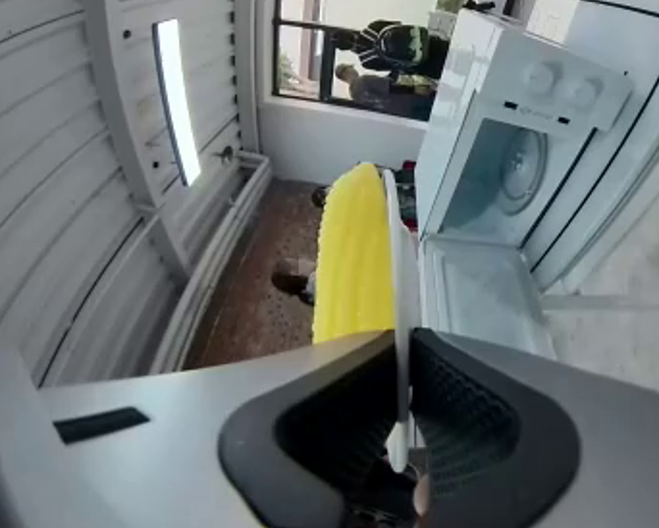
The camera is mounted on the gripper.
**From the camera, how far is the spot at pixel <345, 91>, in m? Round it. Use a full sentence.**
The camera is separated from the spot at pixel <345, 91> by 3.30 m.

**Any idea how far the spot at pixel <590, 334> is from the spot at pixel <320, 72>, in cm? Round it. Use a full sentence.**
Measured point to point, the spot at pixel <590, 334> and the spot at pixel <320, 72> are 370 cm apart.

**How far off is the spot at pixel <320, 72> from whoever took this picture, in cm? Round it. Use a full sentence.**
From the viewpoint of this photo, the spot at pixel <320, 72> is 312 cm away.

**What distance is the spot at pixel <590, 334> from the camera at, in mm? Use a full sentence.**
The distance between the lens and the spot at pixel <590, 334> is 1052 mm.

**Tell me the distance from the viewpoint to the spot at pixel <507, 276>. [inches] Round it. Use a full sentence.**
From the viewpoint of this photo, the spot at pixel <507, 276> is 21 in away.

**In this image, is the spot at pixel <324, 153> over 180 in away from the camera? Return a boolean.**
false

